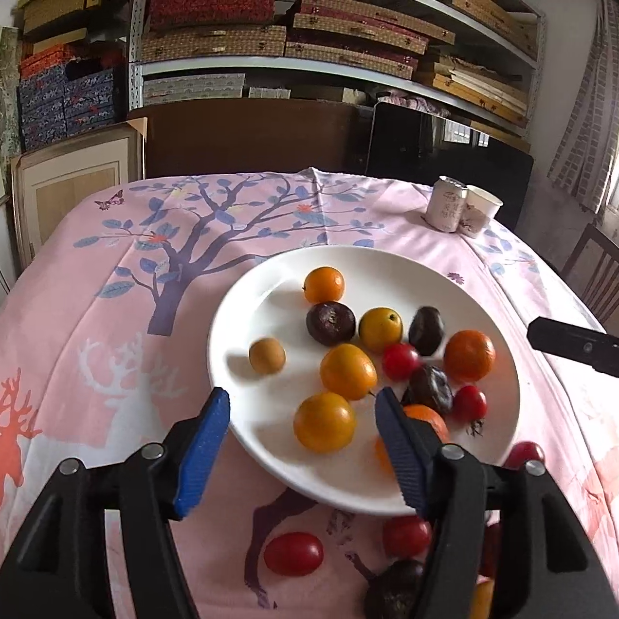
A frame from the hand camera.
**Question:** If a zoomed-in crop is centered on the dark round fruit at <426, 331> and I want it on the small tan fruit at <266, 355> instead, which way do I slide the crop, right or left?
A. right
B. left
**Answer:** B

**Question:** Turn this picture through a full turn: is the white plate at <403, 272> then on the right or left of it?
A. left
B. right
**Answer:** B

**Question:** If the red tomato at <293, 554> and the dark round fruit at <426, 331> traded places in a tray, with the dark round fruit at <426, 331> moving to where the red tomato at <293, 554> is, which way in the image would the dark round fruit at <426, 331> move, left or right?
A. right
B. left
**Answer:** B

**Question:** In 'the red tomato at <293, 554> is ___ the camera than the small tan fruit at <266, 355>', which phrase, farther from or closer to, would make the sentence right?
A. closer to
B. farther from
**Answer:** A

